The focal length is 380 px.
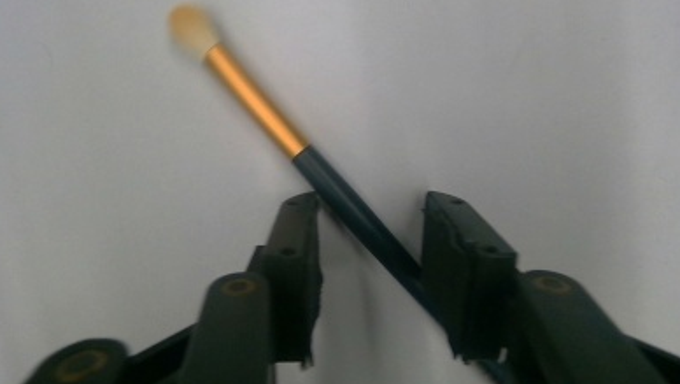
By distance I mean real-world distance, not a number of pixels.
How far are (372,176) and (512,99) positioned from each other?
0.144ft

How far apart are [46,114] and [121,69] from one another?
2.5 centimetres

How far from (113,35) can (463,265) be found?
105 mm

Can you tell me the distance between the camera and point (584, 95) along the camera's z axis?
0.11m

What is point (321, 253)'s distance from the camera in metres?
0.11

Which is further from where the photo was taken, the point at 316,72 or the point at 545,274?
the point at 316,72

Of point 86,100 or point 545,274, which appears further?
point 86,100

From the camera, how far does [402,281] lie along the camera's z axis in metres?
0.11

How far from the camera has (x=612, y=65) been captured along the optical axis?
0.10m

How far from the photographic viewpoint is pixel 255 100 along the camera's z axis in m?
0.10

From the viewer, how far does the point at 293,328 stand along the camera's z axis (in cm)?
6.9

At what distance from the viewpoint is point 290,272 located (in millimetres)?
67

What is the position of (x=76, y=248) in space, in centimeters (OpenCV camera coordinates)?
(-7.6, 1.6, 10.8)

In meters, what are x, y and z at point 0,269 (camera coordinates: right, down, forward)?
(-0.099, 0.022, 0.109)

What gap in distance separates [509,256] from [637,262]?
0.243 ft

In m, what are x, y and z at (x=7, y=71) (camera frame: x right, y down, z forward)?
(-0.090, -0.033, 0.103)

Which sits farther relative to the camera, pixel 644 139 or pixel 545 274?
pixel 644 139

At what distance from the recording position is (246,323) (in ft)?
0.18

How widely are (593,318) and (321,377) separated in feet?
0.27

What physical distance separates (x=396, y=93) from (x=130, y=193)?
80 millimetres

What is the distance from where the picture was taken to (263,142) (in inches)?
4.17
